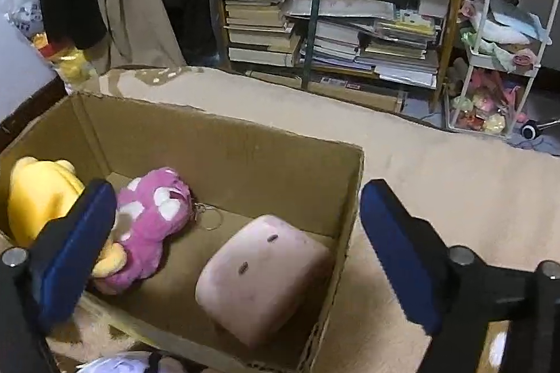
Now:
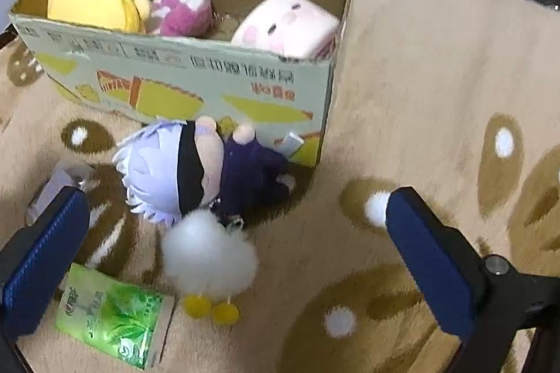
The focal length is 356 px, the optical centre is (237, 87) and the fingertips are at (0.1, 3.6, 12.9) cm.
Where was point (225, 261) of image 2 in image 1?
out of view
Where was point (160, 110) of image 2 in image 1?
[130, 325]
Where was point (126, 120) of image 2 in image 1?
[94, 317]
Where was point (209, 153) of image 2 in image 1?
out of view
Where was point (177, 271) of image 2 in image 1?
out of view
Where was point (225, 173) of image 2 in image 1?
out of view
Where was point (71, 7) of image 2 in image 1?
[27, 208]
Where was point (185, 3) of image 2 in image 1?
[160, 208]
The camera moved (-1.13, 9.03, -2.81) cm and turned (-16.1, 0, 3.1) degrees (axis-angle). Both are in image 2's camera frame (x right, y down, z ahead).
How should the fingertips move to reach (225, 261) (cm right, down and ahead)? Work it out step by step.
In image 1: out of view, so can't triangulate
Depth ≈ 18.1 cm
Right of the camera ≈ -0.7 cm
Down from the camera ≈ 9.7 cm
From the fingertips = (right, down, depth) - fingertips = (-0.7, 9.7, 18.1) - (0.1, 3.6, 12.9) = (-0.8, 6.1, 5.2) cm
Between the fingers? no
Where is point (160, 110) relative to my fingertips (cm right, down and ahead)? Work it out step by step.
In image 1: (130, 325)
Lens distortion: too large to triangulate
Depth ≈ 25.3 cm
Right of the camera = (x - centre x) · depth / focal length = (160 - 237) · 25.3 / 356 = -5.5 cm
Down from the camera = (y - centre y) · depth / focal length = (110 - 87) · 25.3 / 356 = 1.6 cm
From the fingertips = (right, down, depth) - fingertips = (-5.5, 1.6, 25.3) - (0.1, 3.6, 12.9) = (-5.6, -2.0, 12.4) cm
Between the fingers? no
